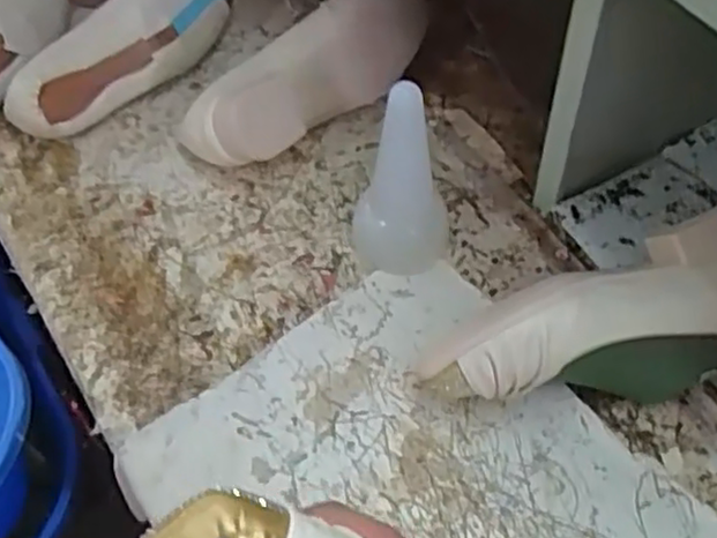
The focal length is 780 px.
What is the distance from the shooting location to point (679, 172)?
58.4cm

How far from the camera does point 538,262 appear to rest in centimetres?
55.8

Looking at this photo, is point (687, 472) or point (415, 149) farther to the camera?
point (415, 149)

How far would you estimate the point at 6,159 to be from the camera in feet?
2.105

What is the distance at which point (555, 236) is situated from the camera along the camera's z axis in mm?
576

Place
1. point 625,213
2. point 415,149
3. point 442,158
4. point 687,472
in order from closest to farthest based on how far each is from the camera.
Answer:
point 687,472
point 415,149
point 625,213
point 442,158

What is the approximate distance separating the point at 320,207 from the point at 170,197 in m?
0.116

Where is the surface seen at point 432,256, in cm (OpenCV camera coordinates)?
(5.3, -0.8, 55.8)

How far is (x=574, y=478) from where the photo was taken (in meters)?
0.455

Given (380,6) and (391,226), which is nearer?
(391,226)

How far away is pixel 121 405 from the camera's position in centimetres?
50.5

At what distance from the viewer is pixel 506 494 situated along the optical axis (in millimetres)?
453

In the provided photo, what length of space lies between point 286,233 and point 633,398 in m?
0.270

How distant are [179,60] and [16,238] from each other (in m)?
0.202

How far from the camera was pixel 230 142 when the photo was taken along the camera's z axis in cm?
58.2

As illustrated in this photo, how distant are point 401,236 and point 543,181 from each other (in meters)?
0.112

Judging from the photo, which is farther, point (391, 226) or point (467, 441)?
point (391, 226)

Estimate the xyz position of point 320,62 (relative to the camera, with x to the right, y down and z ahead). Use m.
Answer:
(-0.028, -0.158, 0.620)

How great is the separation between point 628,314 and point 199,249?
0.306m

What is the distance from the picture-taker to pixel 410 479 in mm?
463

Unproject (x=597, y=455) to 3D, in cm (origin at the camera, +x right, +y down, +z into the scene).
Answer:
(14.7, 11.5, 46.5)

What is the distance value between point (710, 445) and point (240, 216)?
0.363m

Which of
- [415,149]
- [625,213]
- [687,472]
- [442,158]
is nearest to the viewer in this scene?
[687,472]
